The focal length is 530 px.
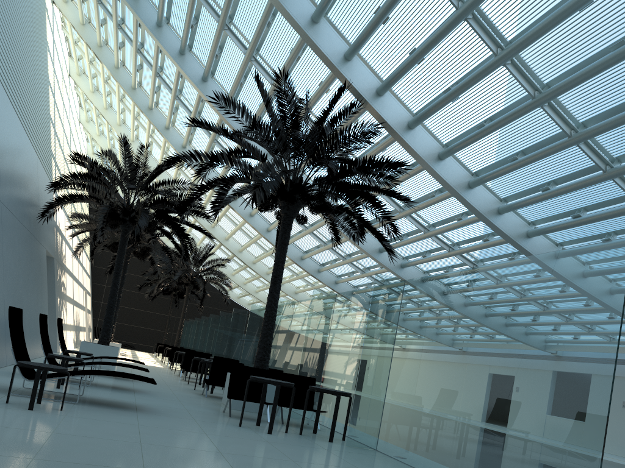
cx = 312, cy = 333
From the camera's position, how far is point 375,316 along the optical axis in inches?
317

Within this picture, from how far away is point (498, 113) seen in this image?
10.2m

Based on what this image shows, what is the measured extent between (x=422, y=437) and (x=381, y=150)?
8.26 meters

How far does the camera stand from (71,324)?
2346 cm

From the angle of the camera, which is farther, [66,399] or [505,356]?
[66,399]

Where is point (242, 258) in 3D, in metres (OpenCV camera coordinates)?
(-3.77, -4.05, 28.74)

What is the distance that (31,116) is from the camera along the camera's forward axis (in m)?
14.6

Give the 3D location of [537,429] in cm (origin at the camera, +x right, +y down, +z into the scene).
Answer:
(216, 93, 511)

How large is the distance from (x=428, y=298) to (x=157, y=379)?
29.9 feet

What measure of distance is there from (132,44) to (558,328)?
61.2 feet

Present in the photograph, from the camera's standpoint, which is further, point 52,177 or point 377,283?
point 52,177

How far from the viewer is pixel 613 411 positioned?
18.0 metres

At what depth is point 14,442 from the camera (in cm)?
447

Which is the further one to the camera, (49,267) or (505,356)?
(49,267)

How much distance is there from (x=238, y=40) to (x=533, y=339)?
1172 centimetres

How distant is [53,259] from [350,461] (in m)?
15.6

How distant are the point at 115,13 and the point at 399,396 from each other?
16757 mm

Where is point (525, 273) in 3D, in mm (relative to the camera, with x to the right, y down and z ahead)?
(2280, -638, 5687)

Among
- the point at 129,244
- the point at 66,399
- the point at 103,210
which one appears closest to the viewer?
the point at 66,399

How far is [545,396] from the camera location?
5092 millimetres

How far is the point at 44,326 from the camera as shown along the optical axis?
9.88 m

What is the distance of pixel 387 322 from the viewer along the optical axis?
26.6ft

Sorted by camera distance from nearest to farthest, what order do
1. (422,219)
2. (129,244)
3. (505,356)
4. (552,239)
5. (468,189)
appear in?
(505,356) → (468,189) → (552,239) → (422,219) → (129,244)
